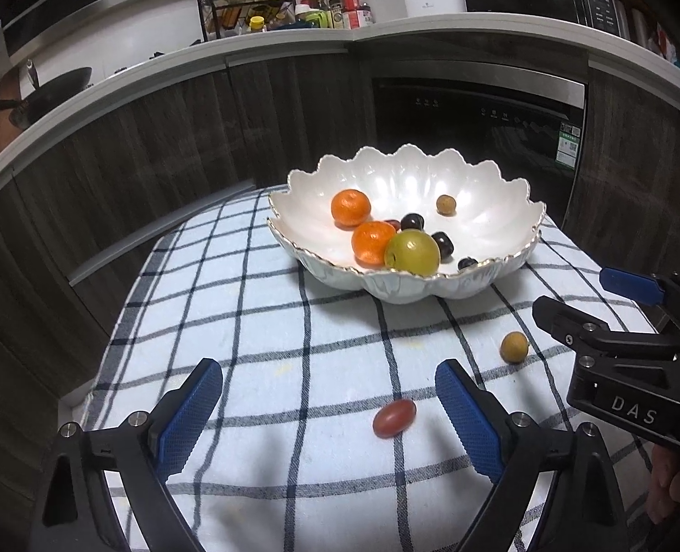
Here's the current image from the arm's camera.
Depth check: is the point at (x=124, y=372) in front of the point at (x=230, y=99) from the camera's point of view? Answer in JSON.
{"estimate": true}
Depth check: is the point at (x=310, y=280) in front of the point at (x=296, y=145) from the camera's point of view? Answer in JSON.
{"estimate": true}
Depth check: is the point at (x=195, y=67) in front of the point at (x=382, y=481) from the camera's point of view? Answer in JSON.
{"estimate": false}
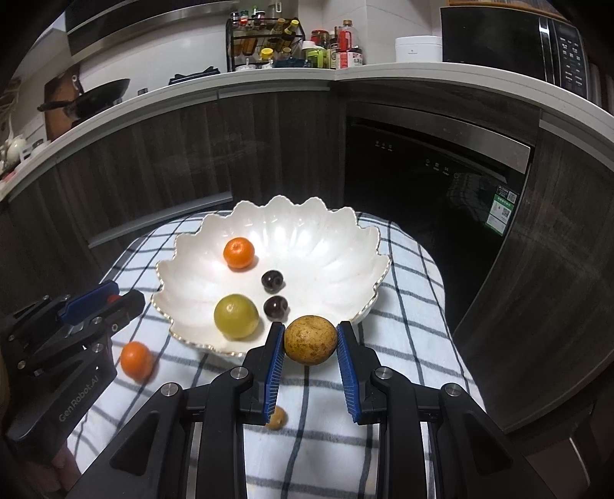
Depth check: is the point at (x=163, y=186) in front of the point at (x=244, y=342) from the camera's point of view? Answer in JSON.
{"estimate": false}
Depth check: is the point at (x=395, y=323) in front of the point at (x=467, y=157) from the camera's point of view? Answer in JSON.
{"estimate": true}
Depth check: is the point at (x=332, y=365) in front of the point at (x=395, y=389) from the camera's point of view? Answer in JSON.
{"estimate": false}
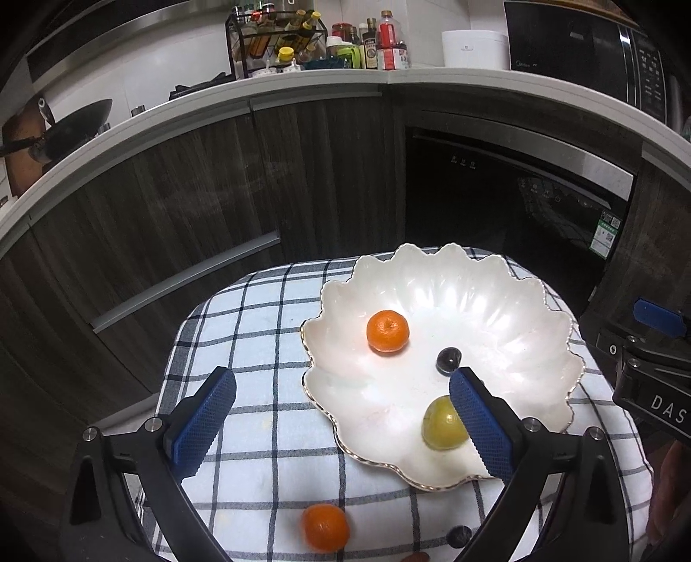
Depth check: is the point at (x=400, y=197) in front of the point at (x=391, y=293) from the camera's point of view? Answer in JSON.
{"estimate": false}
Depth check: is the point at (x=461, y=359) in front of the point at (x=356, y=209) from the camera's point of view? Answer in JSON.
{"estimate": true}
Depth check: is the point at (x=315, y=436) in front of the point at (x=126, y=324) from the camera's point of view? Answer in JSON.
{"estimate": true}
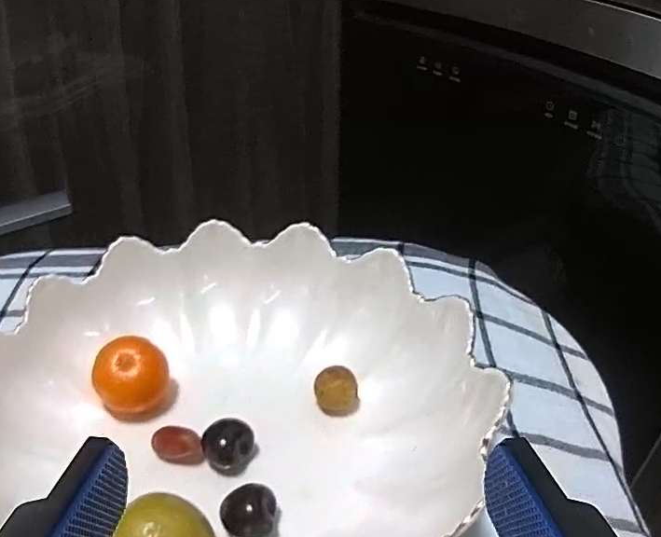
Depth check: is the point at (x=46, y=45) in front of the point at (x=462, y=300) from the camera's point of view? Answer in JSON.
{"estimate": false}
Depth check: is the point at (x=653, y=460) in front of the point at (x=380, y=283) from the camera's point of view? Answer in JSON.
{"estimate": false}
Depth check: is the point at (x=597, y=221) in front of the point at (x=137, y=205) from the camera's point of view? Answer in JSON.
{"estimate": true}
